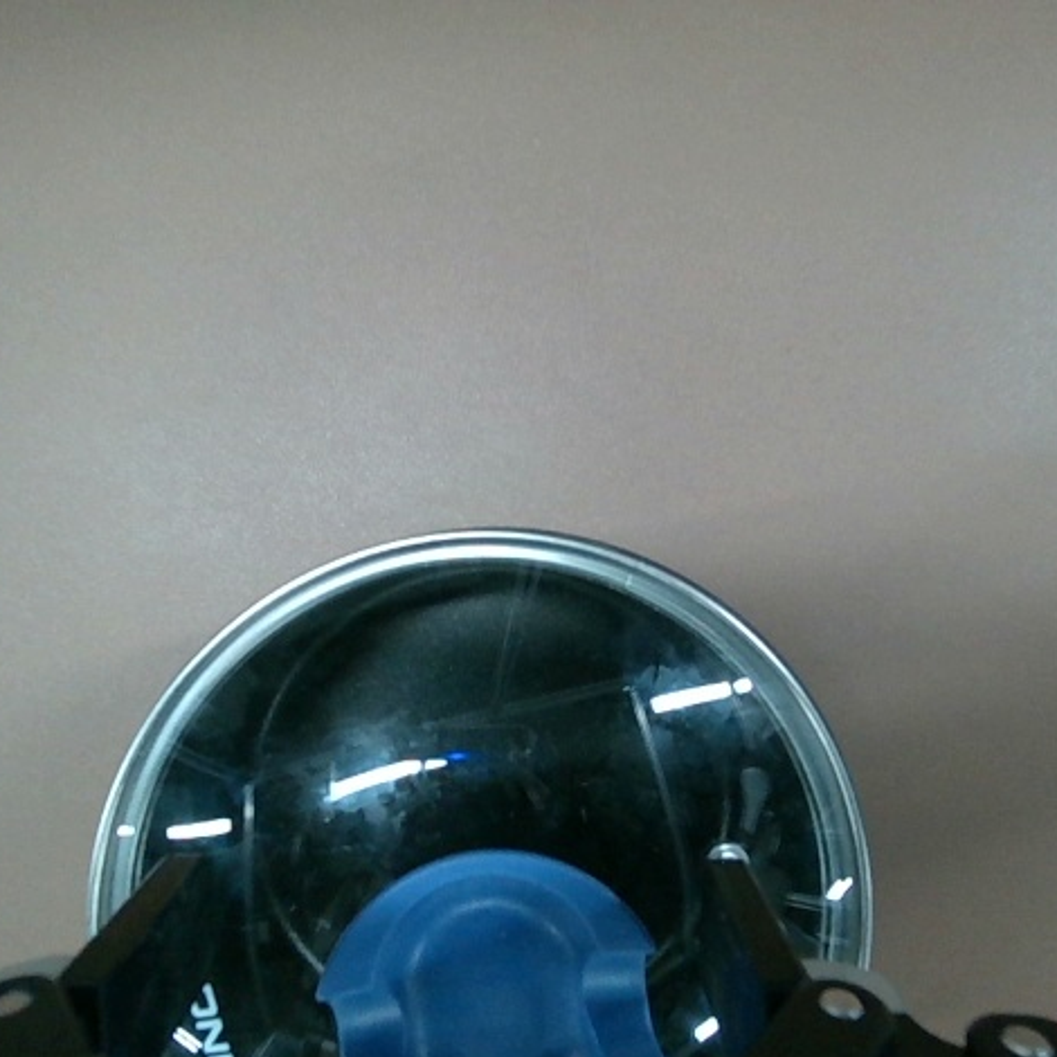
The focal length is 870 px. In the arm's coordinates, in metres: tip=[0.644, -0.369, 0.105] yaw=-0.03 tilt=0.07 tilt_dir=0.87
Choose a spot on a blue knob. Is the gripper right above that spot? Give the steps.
Blue knob: at (486, 990)
Spot straight below the gripper: (458, 879)
Gap right in the image ~ 0.004 m
Gap up in the image ~ -0.007 m
Image right, in the arm's axes = (cos(yaw), sin(yaw)) = (cos(-0.03), sin(-0.03)) = (1.000, -0.030)
Image up, in the arm's axes = (-sin(yaw), cos(yaw)) = (0.030, 1.000)
Move = gap right * image right + gap up * image up = 0.004 * (1.000, -0.030) + (-0.007) * (0.030, 1.000) = (0.004, -0.007) m
New position = tip + move = (0.644, -0.369) + (0.004, -0.007) = (0.648, -0.376) m
Length of the move = sqrt(0.004**2 + (-0.007)**2) = 0.008 m
Lined up (within 0.02 m)? 0.008 < 0.02, so yes
